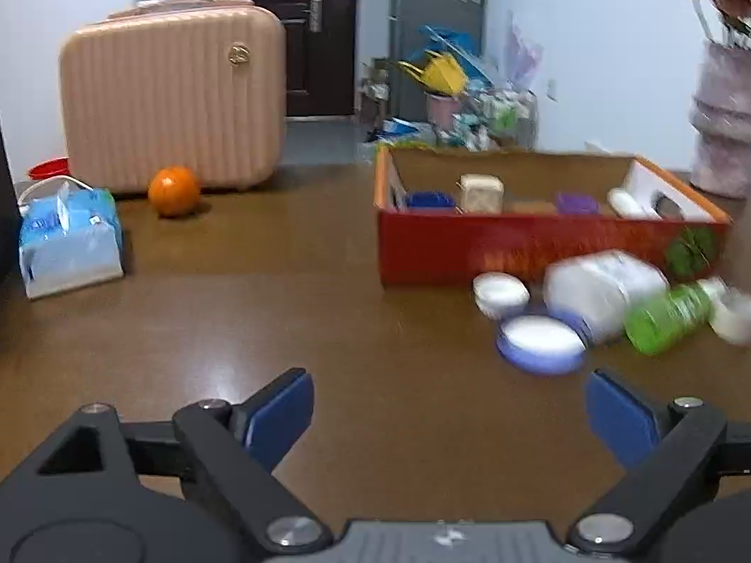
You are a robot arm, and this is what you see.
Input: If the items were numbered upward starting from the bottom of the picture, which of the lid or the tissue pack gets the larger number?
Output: The tissue pack.
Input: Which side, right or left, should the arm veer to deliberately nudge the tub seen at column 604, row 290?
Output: Right.
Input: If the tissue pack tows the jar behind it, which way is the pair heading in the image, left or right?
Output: Left.
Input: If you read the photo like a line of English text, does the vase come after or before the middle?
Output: After.
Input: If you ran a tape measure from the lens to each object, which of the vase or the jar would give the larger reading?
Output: The vase.
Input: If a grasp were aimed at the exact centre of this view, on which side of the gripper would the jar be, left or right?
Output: Right.
